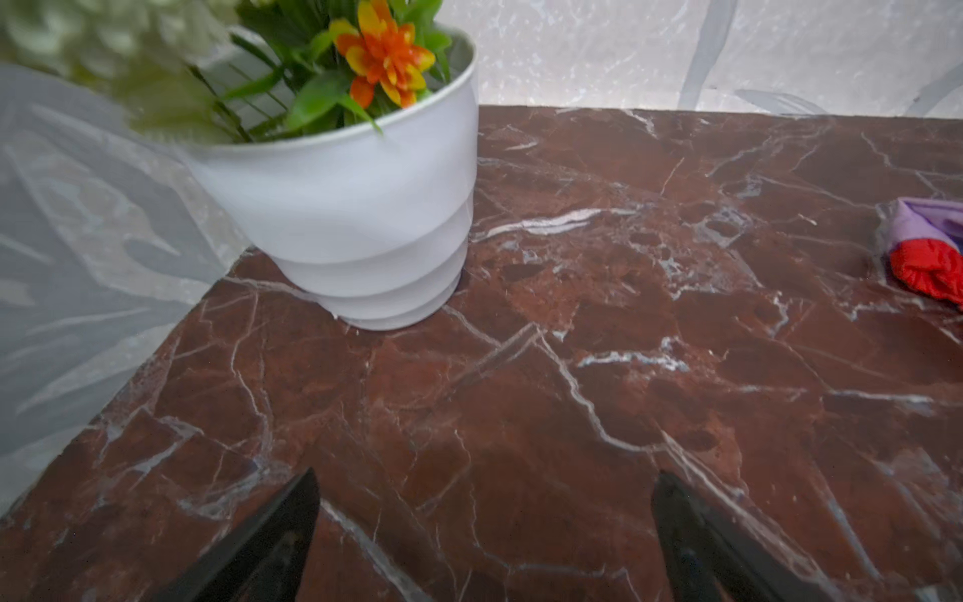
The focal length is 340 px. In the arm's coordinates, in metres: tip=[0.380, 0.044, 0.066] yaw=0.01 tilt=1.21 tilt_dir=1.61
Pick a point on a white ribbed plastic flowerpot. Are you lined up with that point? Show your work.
White ribbed plastic flowerpot: pixel (359, 219)
Going straight down, the gripper lands at: (487, 537)
Offset right in the picture: about -0.040 m
Offset up in the picture: about 0.079 m
Picture right, in the arm's axes = (cos(yaw), sin(yaw)) = (cos(0.01), sin(0.01)) = (1.000, 0.010)
Picture up, in the arm's axes = (-sin(yaw), cos(yaw)) = (-0.010, 1.000)
Move = offset right * picture right + offset up * picture up = -0.040 * (1.000, 0.010) + 0.079 * (-0.010, 1.000) = (-0.041, 0.079) m
Target = tip + move = (0.380, 0.044) + (-0.041, 0.079) = (0.339, 0.123) m
Distance to move = sqrt((-0.041)^2 + 0.079^2) = 0.089 m
Lined up (within 0.02 m)? 0.089 >= 0.02, so no
